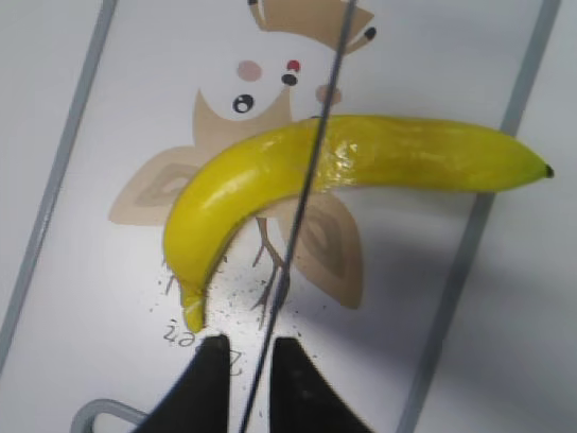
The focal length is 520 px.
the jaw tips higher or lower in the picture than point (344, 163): Lower
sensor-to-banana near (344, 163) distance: 23.6 centimeters
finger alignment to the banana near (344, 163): Right 4.4 centimeters, then up 2.2 centimeters
